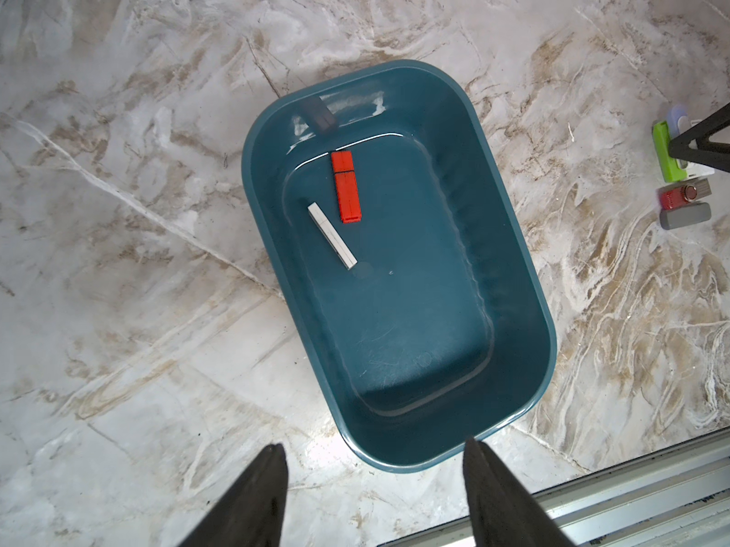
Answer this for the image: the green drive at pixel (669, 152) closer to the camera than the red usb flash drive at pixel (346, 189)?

No.

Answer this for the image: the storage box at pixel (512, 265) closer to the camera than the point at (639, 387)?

Yes.

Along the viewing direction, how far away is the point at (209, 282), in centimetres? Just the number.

24.7

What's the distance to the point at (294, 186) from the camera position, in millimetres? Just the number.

253

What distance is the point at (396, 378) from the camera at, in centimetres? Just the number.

25.6

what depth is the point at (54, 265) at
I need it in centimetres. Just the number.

23.5

